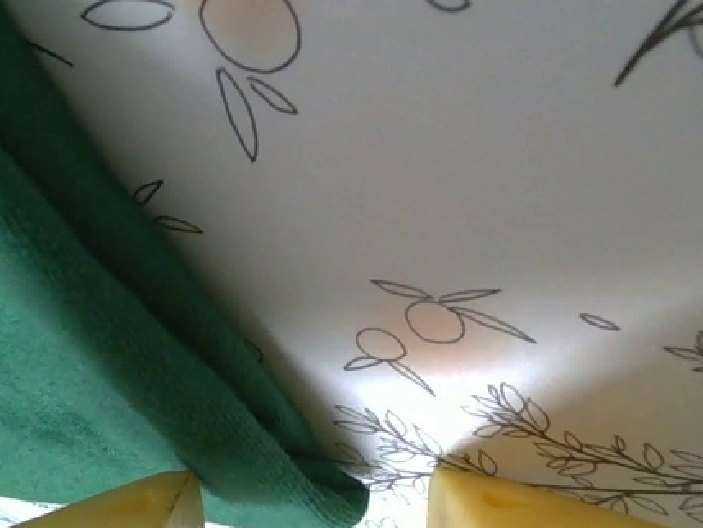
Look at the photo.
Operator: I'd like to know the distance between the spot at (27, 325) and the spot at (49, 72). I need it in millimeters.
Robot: Approximately 42 mm.
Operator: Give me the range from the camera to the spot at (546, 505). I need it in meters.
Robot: Approximately 0.078 m.
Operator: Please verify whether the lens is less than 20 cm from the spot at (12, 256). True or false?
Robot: True.
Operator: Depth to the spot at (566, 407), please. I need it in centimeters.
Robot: Approximately 7.2 cm.
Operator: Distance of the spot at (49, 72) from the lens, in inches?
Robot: Approximately 2.6 in.
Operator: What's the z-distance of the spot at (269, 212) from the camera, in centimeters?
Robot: Approximately 6.9 cm.
